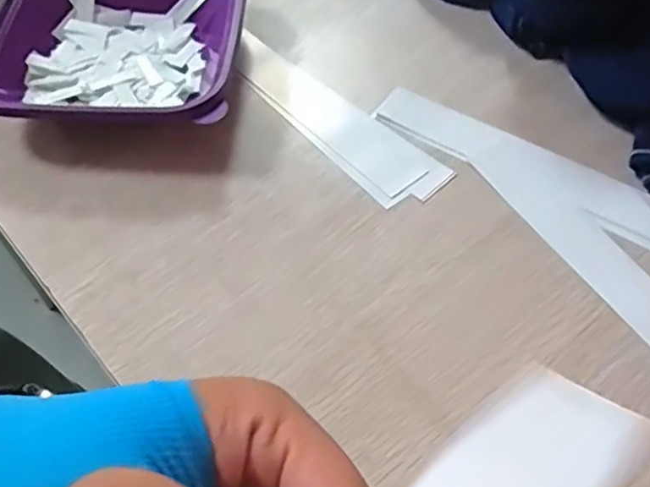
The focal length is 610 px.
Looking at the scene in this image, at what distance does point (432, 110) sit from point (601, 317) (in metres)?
0.194

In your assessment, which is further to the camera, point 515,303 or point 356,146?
point 356,146

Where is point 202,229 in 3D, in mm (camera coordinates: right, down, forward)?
(-81, -8, 406)

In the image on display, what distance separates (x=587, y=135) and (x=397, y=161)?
0.135m

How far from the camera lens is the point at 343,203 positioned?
422 mm

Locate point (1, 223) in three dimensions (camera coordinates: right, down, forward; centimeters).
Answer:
(-21.8, -1.3, 40.4)

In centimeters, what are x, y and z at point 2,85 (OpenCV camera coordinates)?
(-23.2, -11.1, 44.5)

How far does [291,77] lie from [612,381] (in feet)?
1.017

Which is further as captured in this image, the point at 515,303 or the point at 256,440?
the point at 515,303

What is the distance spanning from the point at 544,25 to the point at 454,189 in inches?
6.04

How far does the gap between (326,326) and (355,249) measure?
0.059 metres

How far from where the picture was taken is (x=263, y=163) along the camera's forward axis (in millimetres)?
443

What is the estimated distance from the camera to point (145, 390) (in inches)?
7.05

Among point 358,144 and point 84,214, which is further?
point 358,144

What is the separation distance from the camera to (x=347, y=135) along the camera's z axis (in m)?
0.460

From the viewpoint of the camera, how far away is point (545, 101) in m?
0.482

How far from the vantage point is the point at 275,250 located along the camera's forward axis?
0.397 meters

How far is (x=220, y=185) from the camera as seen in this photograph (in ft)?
1.413

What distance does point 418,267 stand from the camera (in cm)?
39.3

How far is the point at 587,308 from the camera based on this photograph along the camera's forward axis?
0.377 meters

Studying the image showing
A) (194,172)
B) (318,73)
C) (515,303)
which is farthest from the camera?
(318,73)

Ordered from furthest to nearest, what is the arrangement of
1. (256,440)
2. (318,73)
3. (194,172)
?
(318,73) > (194,172) > (256,440)

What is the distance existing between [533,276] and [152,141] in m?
0.267
